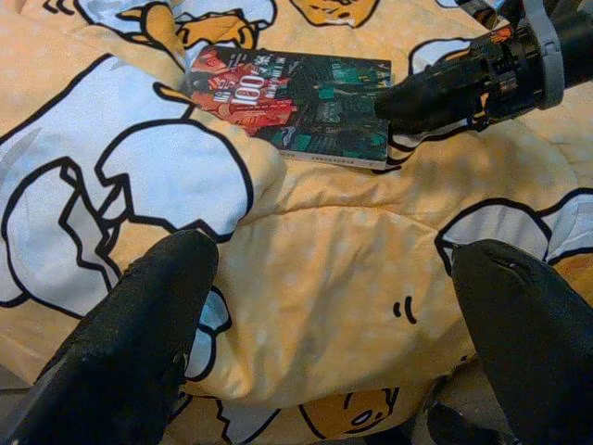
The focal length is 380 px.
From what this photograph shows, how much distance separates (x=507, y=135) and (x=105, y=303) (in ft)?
1.258

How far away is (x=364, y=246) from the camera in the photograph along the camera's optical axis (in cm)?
32.1

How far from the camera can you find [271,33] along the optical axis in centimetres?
45.8

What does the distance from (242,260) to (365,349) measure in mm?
144

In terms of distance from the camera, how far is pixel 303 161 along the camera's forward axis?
0.335 meters

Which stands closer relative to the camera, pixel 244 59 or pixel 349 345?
pixel 349 345

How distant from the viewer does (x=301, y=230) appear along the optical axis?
12.44 inches

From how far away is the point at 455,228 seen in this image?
0.328 meters

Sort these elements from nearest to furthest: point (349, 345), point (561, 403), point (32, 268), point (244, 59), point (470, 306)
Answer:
point (561, 403), point (470, 306), point (32, 268), point (349, 345), point (244, 59)

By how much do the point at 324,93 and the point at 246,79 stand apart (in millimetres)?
84

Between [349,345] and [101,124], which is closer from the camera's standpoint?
[101,124]

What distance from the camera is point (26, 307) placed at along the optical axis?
301 millimetres

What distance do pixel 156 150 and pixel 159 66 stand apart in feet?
0.429

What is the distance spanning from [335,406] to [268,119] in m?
0.411

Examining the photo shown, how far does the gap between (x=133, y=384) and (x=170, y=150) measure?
25.0 centimetres

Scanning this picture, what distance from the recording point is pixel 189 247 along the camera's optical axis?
8.9cm

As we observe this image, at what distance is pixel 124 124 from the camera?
0.291 metres

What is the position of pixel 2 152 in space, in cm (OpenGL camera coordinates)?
(-22.6, 5.5, -28.4)

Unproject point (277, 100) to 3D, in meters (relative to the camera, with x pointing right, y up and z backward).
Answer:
(-0.022, 0.123, -0.373)

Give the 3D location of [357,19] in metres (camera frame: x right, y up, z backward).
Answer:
(0.074, 0.267, -0.484)

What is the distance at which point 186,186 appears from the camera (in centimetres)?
27.8

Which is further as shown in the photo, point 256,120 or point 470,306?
point 256,120

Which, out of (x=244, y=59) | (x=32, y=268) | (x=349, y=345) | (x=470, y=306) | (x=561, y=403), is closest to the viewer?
(x=561, y=403)
